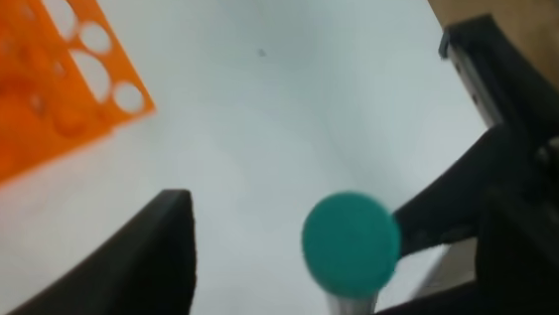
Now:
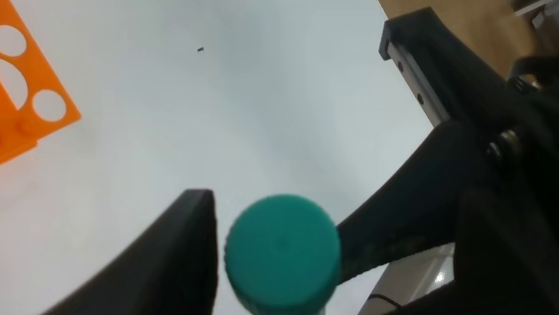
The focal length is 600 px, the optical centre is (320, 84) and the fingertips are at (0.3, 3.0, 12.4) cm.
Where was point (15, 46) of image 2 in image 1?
[99, 42]
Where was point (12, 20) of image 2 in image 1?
[97, 18]
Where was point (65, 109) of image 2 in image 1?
[141, 100]
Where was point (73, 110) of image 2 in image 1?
[149, 102]
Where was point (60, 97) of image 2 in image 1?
[137, 89]
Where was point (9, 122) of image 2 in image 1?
[91, 110]
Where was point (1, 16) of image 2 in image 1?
[88, 13]
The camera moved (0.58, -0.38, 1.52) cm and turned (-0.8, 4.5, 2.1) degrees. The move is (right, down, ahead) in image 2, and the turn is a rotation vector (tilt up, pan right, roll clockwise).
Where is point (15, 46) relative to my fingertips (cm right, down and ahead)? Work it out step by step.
Match in image 1: (99, 42)
Lens distortion: small, but the parallax is too slight for a reliable depth
Estimated depth ≈ 32.8 cm
Right of the camera ≈ -16.4 cm
Down from the camera ≈ -2.1 cm
Offset = (right, down, depth) − fingertips = (-16.4, -2.1, 32.8) − (0.3, 3.0, 12.4) = (-16.7, -5.1, 20.4) cm
If I closed now, would that point be between the fingertips? no
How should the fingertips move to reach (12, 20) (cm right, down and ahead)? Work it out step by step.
Match in image 1: (97, 18)
Lens distortion: small
With the camera's turn undone = (97, 18) rotated by (0.8, -4.5, -2.1) degrees = (39, 17)
Disparity in x = 39 − 12 = 27 px
Pixels from centre = 39 − 320 = -281 px
Depth = (focal length × move right − pixels from centre × move ahead) ÷ disparity = (600 × 0.58 − (-281) × 1.52) ÷ 27 = (348 − (-427.12)) ÷ 27 = 775.12 ÷ 27 = 28.7 cm
Right of the camera ≈ -14.5 cm
Down from the camera ≈ -3.0 cm
Offset = (right, down, depth) − fingertips = (-14.5, -3.0, 28.7) − (0.3, 3.0, 12.4) = (-14.8, -6.0, 16.3) cm
If I closed now, would that point be between the fingertips? no
